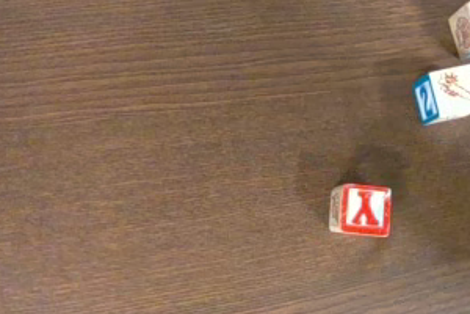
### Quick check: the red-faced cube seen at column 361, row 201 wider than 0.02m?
Yes.

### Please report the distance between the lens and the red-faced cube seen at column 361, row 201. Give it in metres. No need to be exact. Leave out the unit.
0.31

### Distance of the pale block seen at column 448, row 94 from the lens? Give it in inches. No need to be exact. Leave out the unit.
13

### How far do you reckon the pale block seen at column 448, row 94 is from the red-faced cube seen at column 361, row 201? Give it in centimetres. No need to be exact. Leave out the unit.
9

